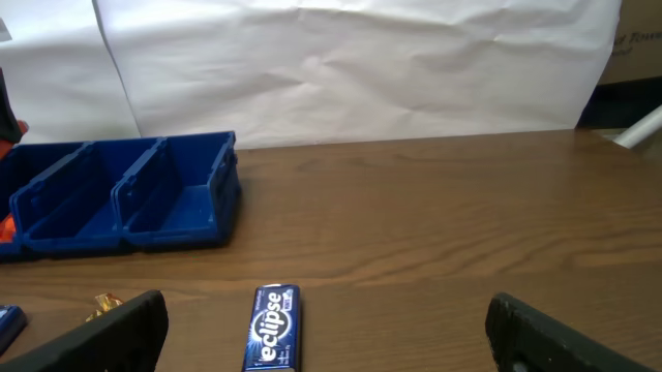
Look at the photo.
Operator: how much sideways and how much vertical for the gripper to target the blue pack at (274, 331)
Robot: Shift 4.3 centimeters to the left and 14.3 centimeters down.
Operator: From the camera, how far is the blue pack at (274, 331)?
Robot: Close to 25.6 centimeters.
